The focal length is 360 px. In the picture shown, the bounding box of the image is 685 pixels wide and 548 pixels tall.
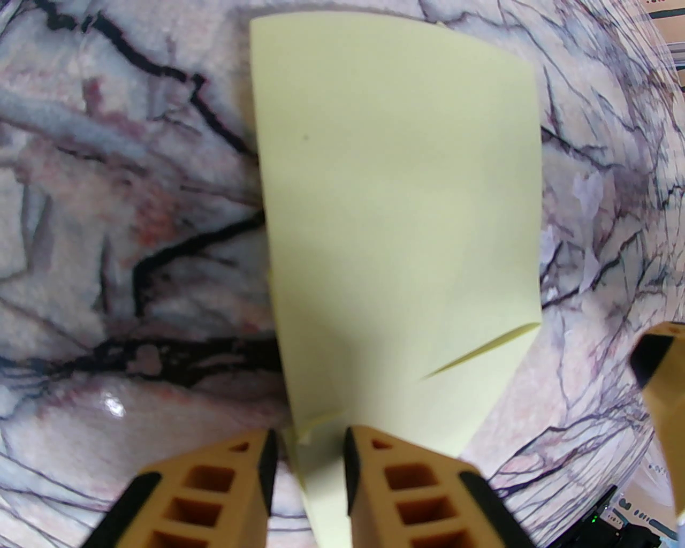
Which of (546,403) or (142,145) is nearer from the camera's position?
(142,145)

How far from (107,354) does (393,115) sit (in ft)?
0.311

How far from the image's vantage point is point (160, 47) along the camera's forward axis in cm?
7.0

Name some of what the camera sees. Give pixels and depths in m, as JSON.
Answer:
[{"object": "paper plane", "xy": [400, 213], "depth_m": 0.091}]

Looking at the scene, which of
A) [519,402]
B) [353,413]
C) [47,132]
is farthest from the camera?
[519,402]

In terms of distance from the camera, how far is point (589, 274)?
0.425 ft

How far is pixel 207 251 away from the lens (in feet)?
0.265

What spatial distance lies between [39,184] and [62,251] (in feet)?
0.059

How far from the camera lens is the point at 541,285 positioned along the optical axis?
0.383ft

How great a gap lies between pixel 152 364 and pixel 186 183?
4.5 cm

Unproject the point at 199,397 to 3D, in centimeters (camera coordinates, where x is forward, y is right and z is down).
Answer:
(8.4, -2.9, 3.4)

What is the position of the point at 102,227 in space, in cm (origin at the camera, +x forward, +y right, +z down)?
(7.3, -4.8, -0.8)

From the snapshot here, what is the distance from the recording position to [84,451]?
0.076 m

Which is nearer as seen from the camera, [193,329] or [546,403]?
[193,329]

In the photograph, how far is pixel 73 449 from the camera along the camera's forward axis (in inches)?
2.94

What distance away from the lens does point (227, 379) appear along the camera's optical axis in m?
0.086

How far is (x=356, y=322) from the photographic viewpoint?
0.302 feet

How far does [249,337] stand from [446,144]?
75 millimetres
